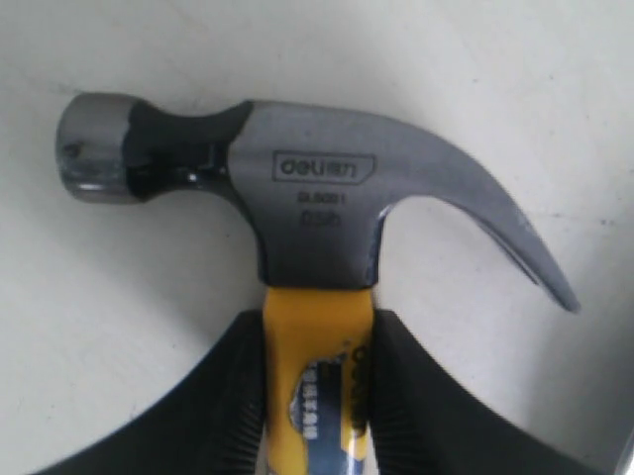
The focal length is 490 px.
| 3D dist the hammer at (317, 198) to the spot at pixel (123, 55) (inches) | 2 |
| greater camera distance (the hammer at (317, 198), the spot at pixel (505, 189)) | spot at pixel (505, 189) |
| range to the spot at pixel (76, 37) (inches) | 4 |
